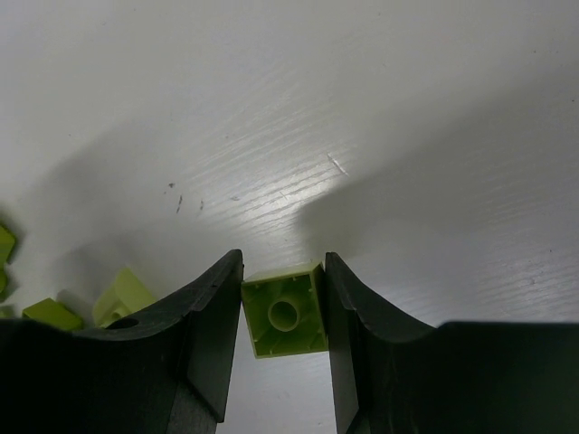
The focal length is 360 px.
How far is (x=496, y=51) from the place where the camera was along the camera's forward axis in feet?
0.457

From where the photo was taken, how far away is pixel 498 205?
152mm

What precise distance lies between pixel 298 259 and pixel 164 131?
10.1 centimetres

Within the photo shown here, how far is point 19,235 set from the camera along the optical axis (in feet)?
0.817

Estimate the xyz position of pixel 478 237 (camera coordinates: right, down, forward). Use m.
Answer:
(0.080, 0.010, 0.157)

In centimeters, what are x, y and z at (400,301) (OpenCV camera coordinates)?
(5.1, 4.3, 17.5)

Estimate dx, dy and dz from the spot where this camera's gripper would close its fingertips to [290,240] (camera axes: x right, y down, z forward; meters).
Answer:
(0.002, -0.005, 0.036)

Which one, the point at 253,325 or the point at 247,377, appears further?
the point at 247,377

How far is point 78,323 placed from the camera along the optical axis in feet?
0.807

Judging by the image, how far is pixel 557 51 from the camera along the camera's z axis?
134mm

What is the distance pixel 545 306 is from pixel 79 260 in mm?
269

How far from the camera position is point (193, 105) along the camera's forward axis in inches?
7.29

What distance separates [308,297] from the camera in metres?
0.139

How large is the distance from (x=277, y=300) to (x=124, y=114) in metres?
0.142

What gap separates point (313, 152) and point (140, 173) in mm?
104

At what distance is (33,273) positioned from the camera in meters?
0.254

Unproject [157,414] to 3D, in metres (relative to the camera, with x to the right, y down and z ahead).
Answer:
(-0.025, 0.036, 0.064)

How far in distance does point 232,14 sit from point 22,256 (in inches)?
8.91

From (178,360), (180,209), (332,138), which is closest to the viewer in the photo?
(178,360)

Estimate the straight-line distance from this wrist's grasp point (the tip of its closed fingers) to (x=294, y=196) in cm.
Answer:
4.1

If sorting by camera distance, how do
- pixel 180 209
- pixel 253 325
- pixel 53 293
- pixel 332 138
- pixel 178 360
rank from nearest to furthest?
1. pixel 178 360
2. pixel 253 325
3. pixel 332 138
4. pixel 180 209
5. pixel 53 293

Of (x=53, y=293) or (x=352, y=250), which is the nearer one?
(x=352, y=250)

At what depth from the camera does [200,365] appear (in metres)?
0.080

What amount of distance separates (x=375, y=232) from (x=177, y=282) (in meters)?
0.123

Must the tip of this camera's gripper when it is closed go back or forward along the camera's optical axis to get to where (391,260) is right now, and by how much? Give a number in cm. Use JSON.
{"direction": "forward", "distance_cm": 2.2}

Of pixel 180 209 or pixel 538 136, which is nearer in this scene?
pixel 538 136

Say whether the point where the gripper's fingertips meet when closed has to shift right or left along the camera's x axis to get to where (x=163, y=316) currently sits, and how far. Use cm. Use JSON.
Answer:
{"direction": "left", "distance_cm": 2.4}
